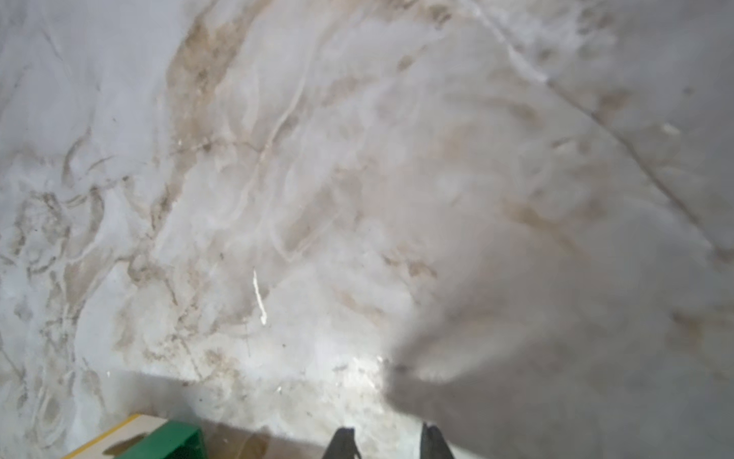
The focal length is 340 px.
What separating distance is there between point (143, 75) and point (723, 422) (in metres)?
0.19

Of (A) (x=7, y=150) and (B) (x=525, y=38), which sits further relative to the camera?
(A) (x=7, y=150)

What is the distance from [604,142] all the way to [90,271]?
0.20 metres

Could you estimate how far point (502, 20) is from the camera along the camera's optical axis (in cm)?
7.7

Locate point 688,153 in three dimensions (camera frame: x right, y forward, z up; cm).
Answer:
(6.4, 6.5, 1.4)

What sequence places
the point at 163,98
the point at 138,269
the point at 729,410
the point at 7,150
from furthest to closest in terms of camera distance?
the point at 7,150 > the point at 138,269 > the point at 163,98 > the point at 729,410

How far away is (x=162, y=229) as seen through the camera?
0.14 meters

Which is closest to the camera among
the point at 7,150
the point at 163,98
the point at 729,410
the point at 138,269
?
the point at 729,410

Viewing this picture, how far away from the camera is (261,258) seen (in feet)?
0.39

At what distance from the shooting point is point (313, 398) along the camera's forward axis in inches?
4.58

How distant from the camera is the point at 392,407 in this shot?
103mm

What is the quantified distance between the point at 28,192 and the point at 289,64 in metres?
0.16

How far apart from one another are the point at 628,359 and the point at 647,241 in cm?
2.6

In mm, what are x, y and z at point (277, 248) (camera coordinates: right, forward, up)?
(-29, 114, -6)

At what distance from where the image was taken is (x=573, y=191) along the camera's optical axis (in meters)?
0.07

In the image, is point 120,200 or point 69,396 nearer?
point 120,200

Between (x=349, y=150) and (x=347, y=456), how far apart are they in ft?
0.24

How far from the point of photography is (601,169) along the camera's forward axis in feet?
0.23

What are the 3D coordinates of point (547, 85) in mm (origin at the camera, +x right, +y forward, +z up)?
(40, 75, 29)

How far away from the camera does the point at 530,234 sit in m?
0.08

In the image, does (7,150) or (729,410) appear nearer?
(729,410)

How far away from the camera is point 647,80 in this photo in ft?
0.22

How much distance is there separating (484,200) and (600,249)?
2.8 cm
